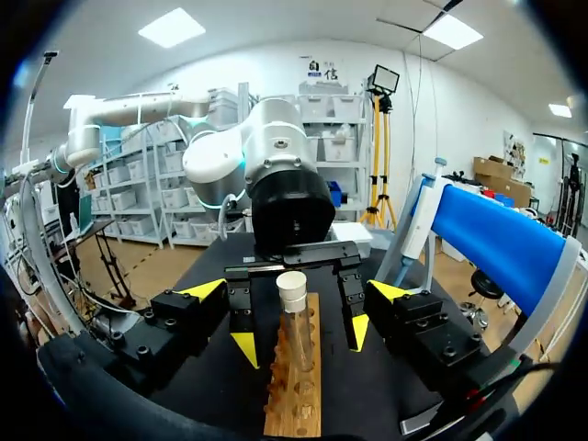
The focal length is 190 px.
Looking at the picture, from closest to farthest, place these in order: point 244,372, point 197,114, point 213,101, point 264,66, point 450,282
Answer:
point 244,372, point 197,114, point 450,282, point 213,101, point 264,66

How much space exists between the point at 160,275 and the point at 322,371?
206.1 centimetres

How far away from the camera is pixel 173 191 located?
1861 mm

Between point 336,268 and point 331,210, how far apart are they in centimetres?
7.2

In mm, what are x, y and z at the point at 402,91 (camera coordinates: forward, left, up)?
(1887, -1377, 1622)

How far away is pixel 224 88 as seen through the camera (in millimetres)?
1559

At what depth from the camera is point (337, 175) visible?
2285 millimetres

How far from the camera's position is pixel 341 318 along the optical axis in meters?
0.336

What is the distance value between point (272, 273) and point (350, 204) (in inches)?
70.66

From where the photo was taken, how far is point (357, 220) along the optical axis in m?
2.279

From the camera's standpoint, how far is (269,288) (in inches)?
17.21

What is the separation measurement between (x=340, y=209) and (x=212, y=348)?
170.2 centimetres

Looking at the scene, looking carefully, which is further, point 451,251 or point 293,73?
point 293,73

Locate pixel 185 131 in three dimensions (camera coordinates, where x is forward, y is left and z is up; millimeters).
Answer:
(485, 348, 257)

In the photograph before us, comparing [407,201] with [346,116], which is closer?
[407,201]

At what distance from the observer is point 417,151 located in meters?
2.127

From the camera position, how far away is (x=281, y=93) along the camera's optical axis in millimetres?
2004

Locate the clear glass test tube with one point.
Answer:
(294, 335)
